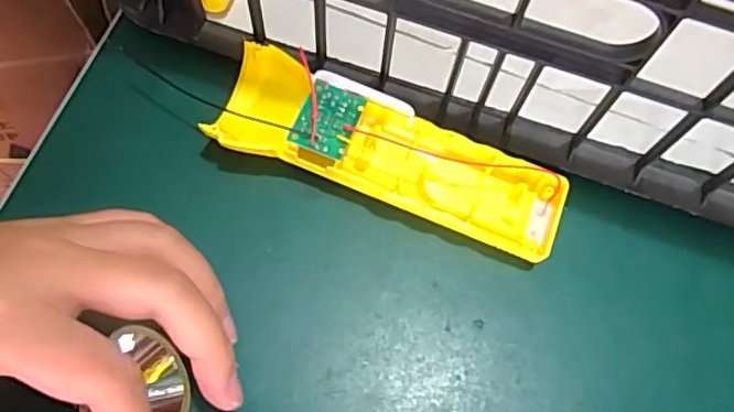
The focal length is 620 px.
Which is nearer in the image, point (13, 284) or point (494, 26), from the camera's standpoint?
point (13, 284)

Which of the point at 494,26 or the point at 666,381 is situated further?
the point at 666,381

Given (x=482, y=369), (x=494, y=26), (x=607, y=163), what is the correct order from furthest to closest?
(x=607, y=163), (x=482, y=369), (x=494, y=26)

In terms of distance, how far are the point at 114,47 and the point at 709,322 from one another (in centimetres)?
31.4

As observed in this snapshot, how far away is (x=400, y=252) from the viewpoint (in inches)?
11.28

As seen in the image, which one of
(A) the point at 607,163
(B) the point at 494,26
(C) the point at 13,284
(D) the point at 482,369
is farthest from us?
(A) the point at 607,163

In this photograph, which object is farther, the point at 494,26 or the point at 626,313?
the point at 626,313

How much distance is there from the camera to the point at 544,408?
26.6 centimetres

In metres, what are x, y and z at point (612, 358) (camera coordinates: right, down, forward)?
(0.109, 0.068, 0.276)

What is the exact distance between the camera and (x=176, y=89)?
0.311m

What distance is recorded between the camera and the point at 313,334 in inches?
10.73

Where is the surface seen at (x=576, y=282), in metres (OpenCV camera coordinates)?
(0.097, 0.035, 0.287)

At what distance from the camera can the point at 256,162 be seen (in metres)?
0.297

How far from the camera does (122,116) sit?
30.5 centimetres

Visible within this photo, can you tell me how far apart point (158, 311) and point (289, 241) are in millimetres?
95

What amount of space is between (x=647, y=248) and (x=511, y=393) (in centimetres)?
9.5

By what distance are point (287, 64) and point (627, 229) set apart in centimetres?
17.9

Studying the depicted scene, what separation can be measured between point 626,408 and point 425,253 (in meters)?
0.108

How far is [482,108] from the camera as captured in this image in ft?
1.010

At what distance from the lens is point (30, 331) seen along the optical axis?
7.08 inches

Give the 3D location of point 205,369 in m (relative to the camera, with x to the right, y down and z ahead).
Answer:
(-0.053, 0.053, 0.203)

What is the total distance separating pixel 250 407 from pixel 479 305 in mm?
109

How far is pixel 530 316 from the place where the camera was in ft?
0.922
